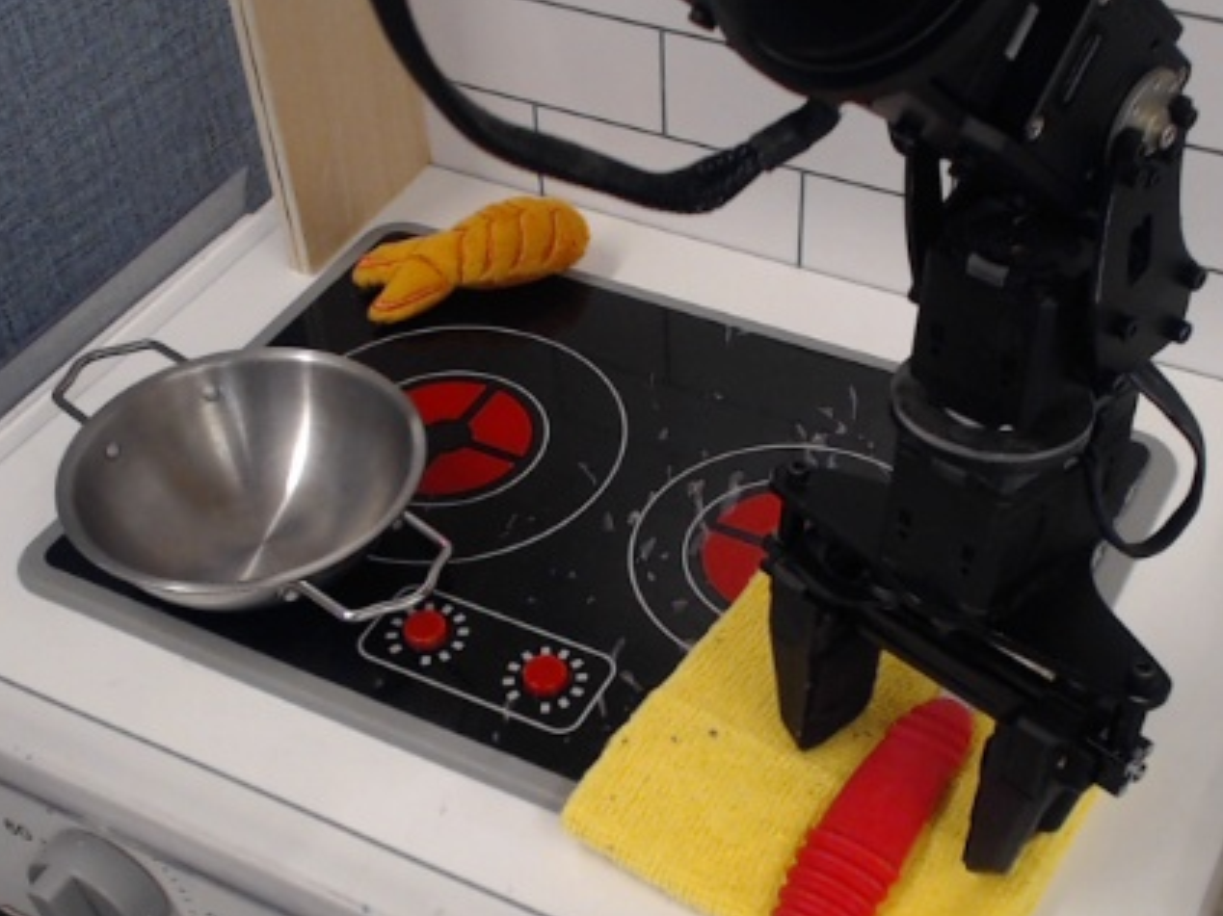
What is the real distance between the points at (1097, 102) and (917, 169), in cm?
4.6
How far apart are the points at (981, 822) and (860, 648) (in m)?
0.06
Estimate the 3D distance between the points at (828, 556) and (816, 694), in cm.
3.6
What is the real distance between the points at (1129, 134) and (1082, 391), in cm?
6.6
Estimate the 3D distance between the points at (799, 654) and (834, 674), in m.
0.01
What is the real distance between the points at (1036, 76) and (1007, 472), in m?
0.09
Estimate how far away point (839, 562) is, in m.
0.40
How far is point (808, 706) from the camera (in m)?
0.41
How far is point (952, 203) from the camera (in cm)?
34.0
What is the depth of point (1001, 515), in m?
0.35
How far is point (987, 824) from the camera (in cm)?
38.2
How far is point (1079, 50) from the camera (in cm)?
27.3
